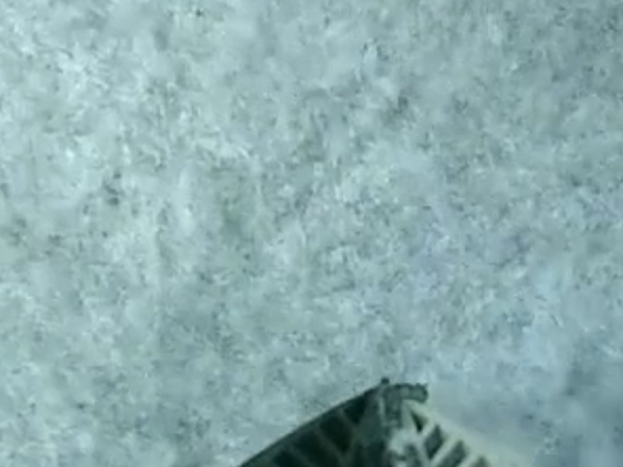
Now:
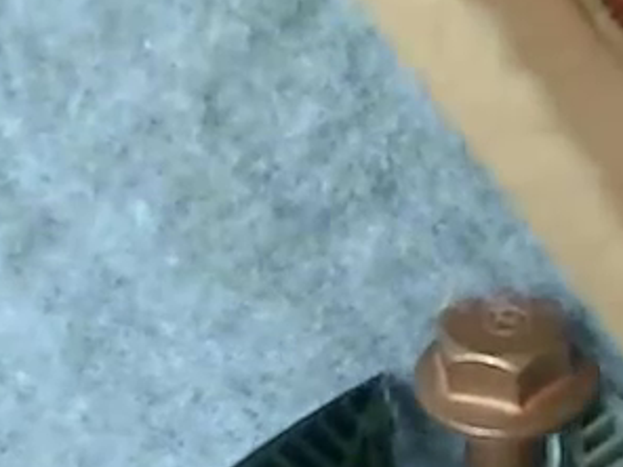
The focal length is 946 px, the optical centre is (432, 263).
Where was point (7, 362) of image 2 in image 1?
[393, 204]
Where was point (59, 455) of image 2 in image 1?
[437, 277]
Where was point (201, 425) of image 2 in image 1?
[542, 223]
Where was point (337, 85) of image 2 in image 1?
out of view
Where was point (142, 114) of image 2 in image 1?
out of view
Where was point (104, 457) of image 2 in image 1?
[471, 271]
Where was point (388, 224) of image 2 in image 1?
out of view
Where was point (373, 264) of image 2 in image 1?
out of view
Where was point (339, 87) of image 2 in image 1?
out of view
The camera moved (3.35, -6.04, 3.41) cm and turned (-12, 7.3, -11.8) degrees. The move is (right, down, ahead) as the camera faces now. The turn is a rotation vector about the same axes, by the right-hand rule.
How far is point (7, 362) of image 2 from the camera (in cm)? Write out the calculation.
Same point in image 1: (393, 204)
Lens distortion: small
Without the rotation = (393, 204) rotated by (12, -7.3, 11.8) degrees = (302, -22)
Disparity in y = -22 - 362 = -384 px
Pixels from centre = -22 - 263 = -285 px
Depth = (focal length * move down - pixels from centre * move ahead) / disparity = (946 * (-6.04) - (-285) * 3.41) / (-384) = (-5713.84 - (-971.85)) / (-384) = -4741.99 / (-384) = 12.3 cm
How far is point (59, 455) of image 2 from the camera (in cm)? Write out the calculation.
Same point in image 1: (437, 277)
Lens distortion: small
Without the rotation = (437, 277) rotated by (12, -7.3, 11.8) degrees = (333, 65)
Disparity in y = 65 - 455 = -390 px
Pixels from centre = 65 - 263 = -198 px
Depth = (focal length * move down - pixels from centre * move ahead) / disparity = (946 * (-6.04) - (-198) * 3.41) / (-390) = (-5713.84 - (-675.18)) / (-390) = -5038.66 / (-390) = 12.9 cm
